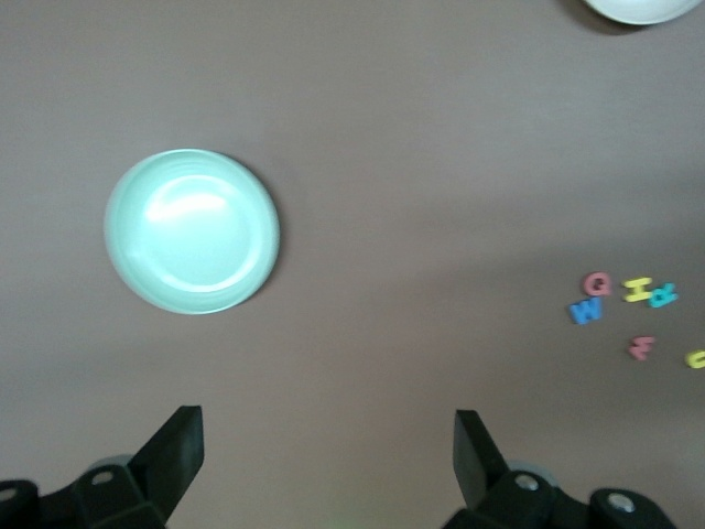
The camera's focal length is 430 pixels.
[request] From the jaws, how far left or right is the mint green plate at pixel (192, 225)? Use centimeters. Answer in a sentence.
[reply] The side-to-side move that centers the gripper on the mint green plate is 19.4 cm left.
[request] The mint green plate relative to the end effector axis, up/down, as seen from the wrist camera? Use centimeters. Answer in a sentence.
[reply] In the eye-in-hand camera, the up/down gap between the gripper's aim and the mint green plate is 8.4 cm up.
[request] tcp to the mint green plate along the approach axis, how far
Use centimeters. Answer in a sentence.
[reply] The approach-axis offset between the TCP and the mint green plate is 37.3 cm.
